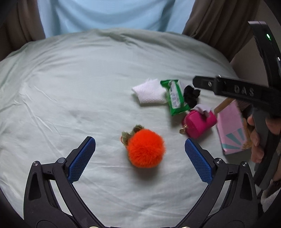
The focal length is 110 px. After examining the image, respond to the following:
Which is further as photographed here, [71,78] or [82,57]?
[82,57]

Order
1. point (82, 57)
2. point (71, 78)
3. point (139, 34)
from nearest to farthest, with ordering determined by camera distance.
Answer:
point (71, 78) → point (82, 57) → point (139, 34)

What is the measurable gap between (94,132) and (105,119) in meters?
0.041

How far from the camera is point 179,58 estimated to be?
16.92 inches

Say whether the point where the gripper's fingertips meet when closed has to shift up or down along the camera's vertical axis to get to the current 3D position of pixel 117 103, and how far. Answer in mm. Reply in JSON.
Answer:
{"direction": "up", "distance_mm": 49}

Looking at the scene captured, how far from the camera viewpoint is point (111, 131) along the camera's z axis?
235 mm

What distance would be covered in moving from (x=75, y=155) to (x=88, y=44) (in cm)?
48.4

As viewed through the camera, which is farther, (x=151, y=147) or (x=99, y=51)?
(x=99, y=51)

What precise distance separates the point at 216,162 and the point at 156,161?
12.4 cm

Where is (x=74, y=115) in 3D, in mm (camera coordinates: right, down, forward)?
(-164, 17, 234)

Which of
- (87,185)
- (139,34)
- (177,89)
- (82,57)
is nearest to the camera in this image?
(87,185)

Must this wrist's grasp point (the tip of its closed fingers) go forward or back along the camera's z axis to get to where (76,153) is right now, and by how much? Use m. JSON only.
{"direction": "back", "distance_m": 0.053}

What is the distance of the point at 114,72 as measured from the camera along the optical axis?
1.063 ft

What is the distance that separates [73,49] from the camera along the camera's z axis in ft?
1.177

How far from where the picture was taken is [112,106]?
0.267 meters

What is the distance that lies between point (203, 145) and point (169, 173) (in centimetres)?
12.6

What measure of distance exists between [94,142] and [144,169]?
0.145 meters

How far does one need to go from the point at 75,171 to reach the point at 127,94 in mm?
245

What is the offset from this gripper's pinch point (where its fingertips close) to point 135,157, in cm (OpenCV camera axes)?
(-0.9, 4.5, 3.6)

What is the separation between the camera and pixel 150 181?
19.2 cm

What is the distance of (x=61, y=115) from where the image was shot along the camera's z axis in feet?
0.738

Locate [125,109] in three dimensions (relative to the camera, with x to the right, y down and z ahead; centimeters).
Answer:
(-3.8, 0.1, 26.9)

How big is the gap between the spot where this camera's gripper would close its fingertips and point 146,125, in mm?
128

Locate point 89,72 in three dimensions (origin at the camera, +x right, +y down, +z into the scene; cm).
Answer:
(-16.3, -11.6, 30.8)

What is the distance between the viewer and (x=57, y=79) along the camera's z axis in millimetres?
275

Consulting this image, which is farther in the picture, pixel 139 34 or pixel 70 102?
pixel 139 34

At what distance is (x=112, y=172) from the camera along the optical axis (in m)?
0.190
